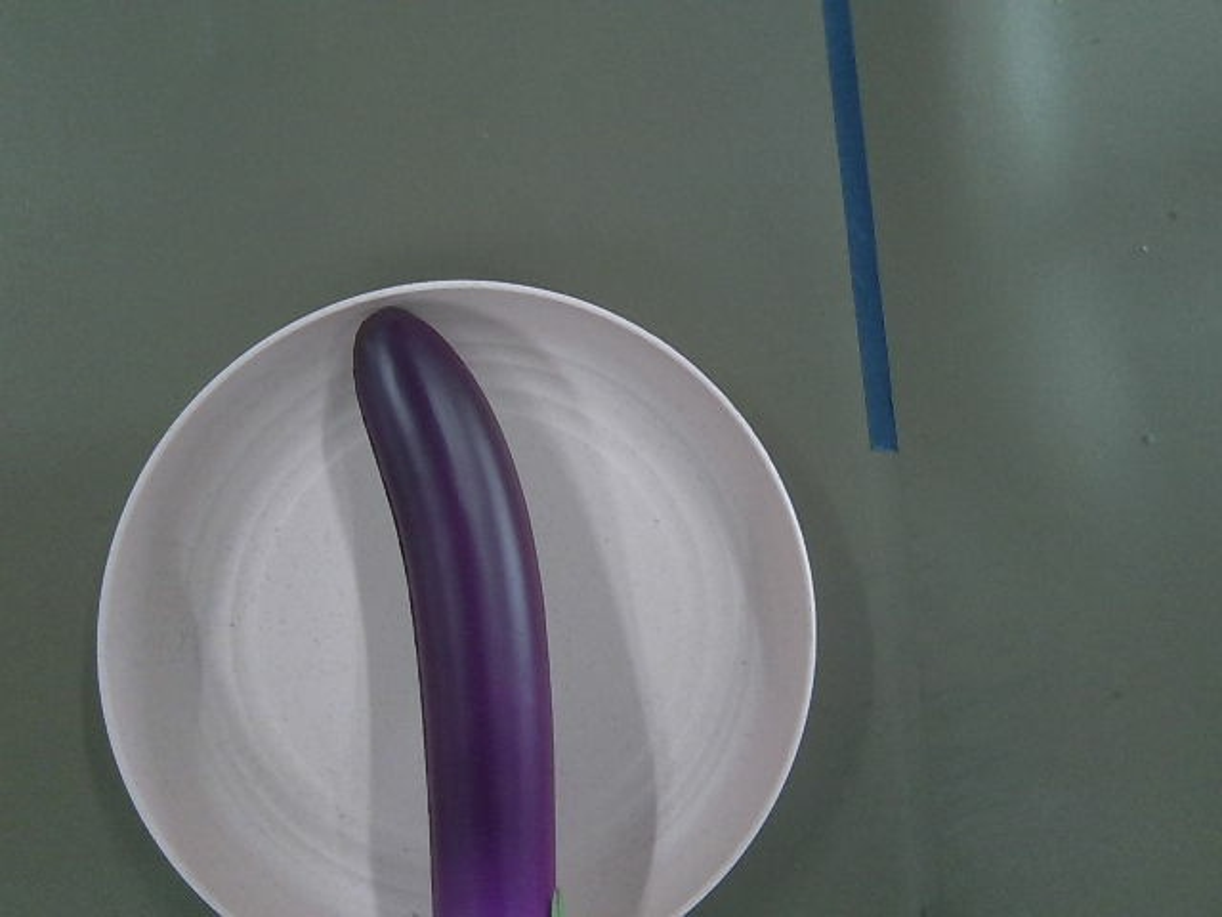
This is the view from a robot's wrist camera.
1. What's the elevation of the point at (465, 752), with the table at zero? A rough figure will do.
Its height is 0.05 meters.
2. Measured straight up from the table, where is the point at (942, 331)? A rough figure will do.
Its height is 0.00 meters.
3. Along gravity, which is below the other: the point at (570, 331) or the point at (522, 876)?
It's the point at (570, 331).
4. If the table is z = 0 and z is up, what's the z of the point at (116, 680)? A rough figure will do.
It's 0.03 meters up.
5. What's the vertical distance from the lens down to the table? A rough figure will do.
It's 0.32 meters up.
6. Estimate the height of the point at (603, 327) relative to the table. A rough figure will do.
Its height is 0.03 meters.
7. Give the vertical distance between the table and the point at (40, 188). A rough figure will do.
Its height is 0.00 meters.
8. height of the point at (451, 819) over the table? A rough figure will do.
Its height is 0.05 meters.
